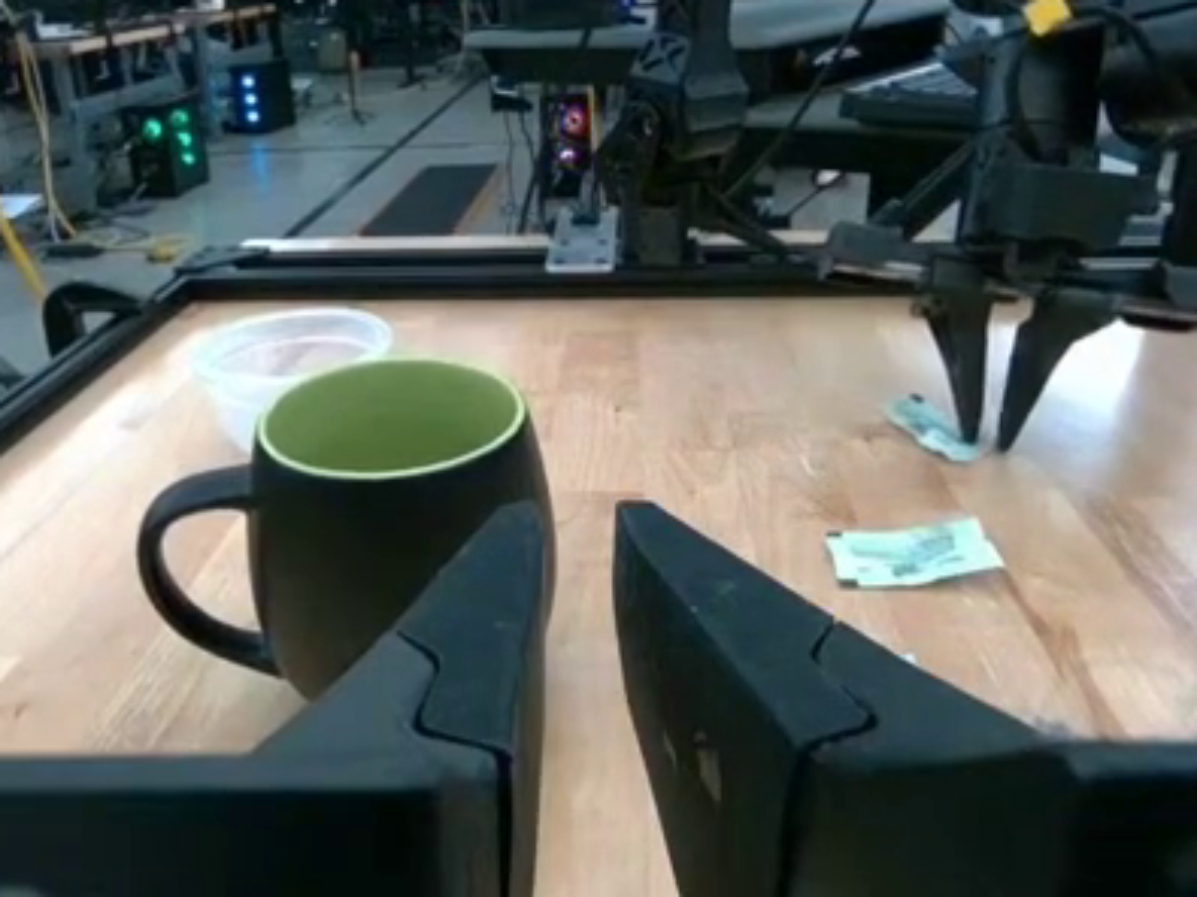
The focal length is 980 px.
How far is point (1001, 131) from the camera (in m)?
0.467
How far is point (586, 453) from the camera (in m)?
0.500
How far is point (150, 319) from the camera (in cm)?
70.3
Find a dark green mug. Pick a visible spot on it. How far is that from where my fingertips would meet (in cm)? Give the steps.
Where the fingertips would meet: at (569, 533), depth ≈ 11.0 cm
Dark green mug: at (380, 519), depth ≈ 27.3 cm
Forward = object depth − fingertip depth = 27.3 − 11.0 = 16.3 cm
Right of the fingertips ≈ -3.7 cm
Down from the fingertips ≈ 2.5 cm
Distance = √(forward² + right² + down²) = √(16.3² + (-3.7)² + 2.5²) = 16.9 cm
